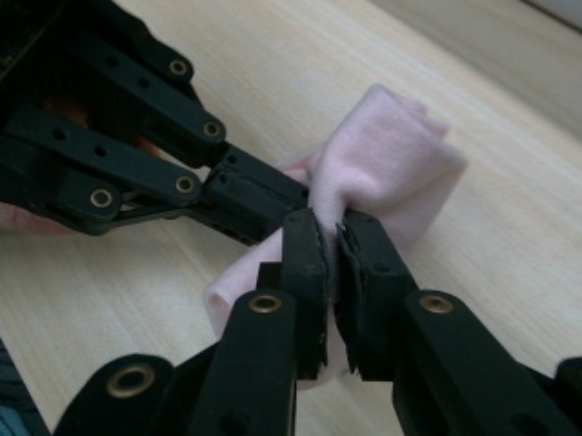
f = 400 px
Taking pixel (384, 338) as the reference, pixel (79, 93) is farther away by 45 mm.
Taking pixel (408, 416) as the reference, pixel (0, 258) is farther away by 110 mm.
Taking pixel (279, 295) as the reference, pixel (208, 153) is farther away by 57 mm.
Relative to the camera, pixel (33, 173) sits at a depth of 92 mm.
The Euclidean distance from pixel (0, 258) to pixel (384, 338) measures 179 mm.
